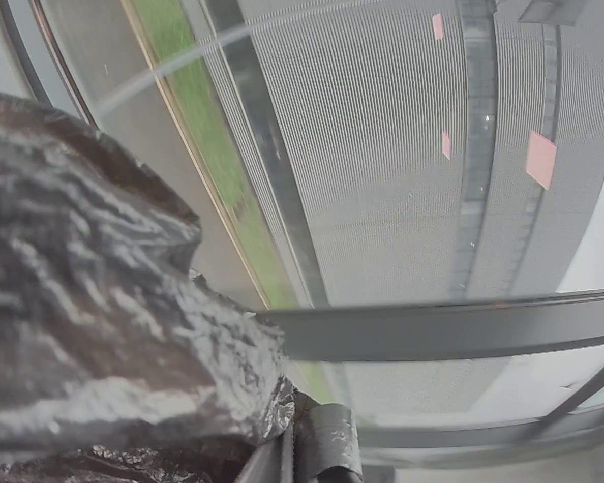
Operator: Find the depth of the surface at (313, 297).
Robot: I'd say 0.826 metres.
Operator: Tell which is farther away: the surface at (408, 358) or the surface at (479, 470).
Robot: The surface at (479, 470) sits farther back.
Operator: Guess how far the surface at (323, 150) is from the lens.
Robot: Approximately 0.551 metres.
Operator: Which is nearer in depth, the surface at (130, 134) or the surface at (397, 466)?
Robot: The surface at (130, 134) is nearer.
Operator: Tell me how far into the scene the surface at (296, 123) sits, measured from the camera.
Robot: 0.522 metres or so.
